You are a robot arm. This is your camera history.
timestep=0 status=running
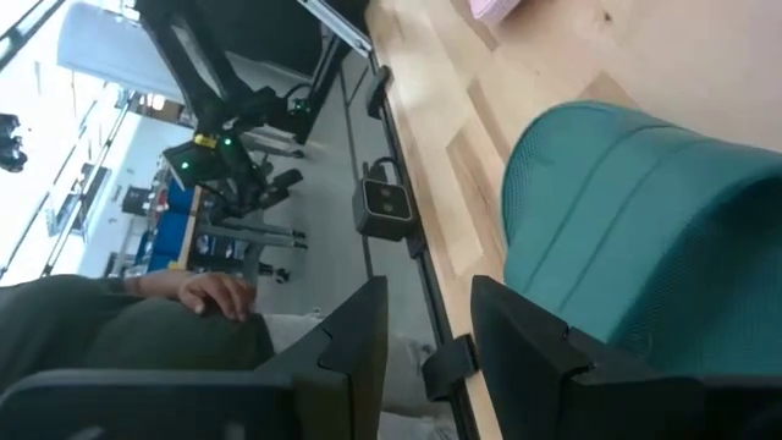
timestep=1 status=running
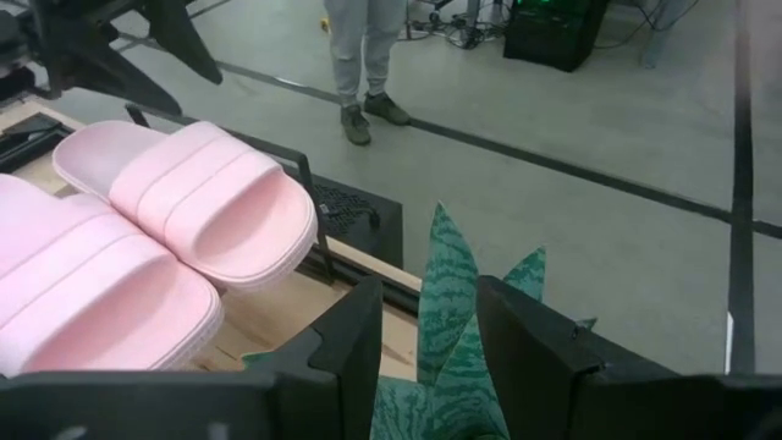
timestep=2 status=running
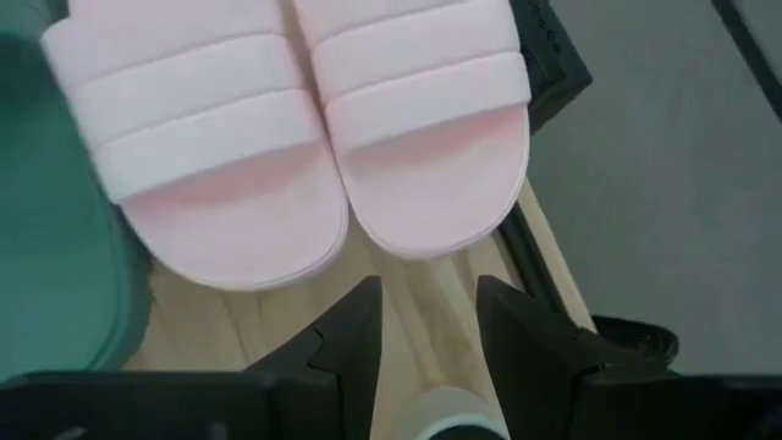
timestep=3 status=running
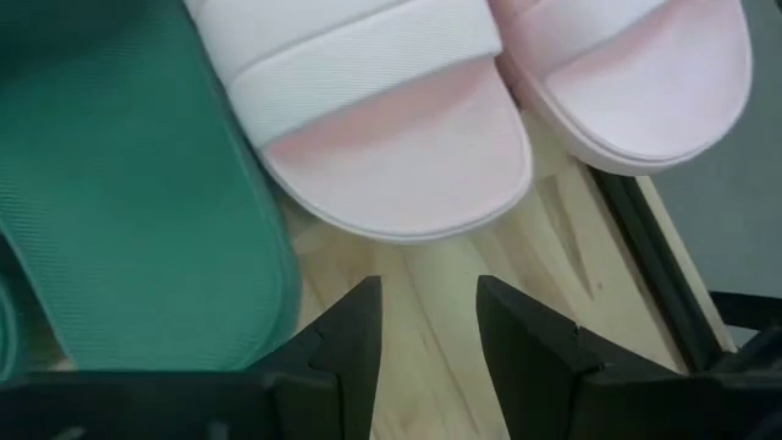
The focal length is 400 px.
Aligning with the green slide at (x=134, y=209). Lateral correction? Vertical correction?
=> 9.7 cm left, 1.3 cm up
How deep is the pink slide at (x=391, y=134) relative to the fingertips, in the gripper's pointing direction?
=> 4.1 cm
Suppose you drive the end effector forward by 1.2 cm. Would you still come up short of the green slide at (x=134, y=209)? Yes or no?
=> yes
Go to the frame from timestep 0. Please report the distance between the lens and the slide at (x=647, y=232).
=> 11.8 cm
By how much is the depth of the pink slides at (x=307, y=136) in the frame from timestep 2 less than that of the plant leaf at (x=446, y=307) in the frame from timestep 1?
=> 6.2 cm
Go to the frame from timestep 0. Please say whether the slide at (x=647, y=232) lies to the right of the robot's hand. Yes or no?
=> yes
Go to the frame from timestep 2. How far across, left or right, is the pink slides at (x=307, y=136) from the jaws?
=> 4.5 cm left
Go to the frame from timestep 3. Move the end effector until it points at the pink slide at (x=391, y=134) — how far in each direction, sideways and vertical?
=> 1.1 cm left, 3.6 cm up
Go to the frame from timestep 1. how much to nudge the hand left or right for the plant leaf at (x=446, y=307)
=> 2.0 cm right
